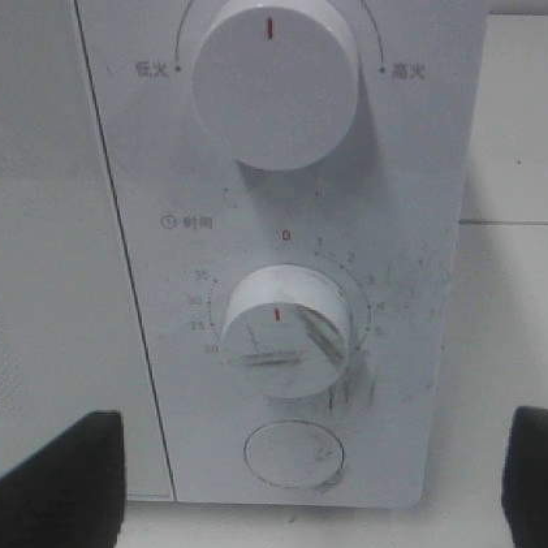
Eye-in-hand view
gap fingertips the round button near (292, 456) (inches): 4.6
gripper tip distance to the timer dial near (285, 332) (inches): 2.4
